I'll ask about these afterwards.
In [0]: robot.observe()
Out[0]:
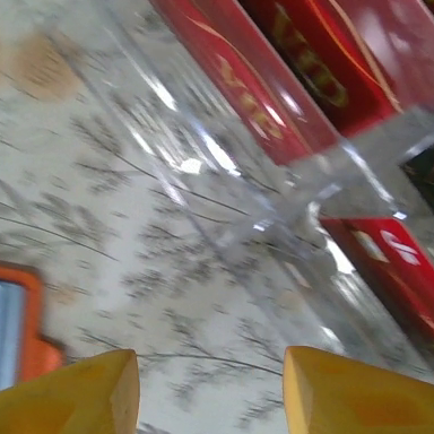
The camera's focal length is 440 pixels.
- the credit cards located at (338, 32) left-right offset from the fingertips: 3 cm right
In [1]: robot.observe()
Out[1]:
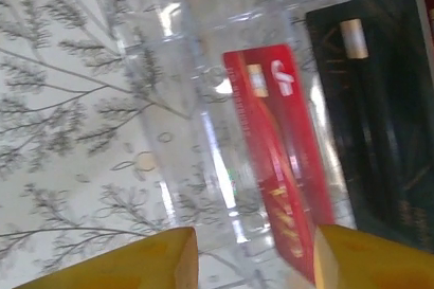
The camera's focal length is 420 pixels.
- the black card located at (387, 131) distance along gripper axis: 3 cm
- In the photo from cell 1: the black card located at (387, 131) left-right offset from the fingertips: 4 cm right
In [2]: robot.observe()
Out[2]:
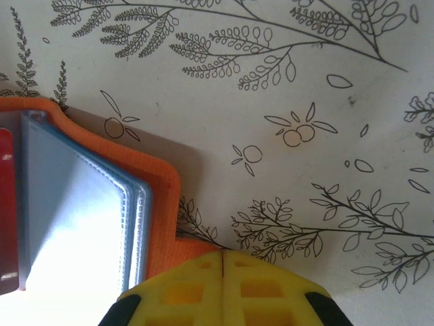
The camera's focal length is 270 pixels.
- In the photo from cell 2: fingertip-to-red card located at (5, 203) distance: 9 cm
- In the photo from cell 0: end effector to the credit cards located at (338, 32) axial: 4 cm
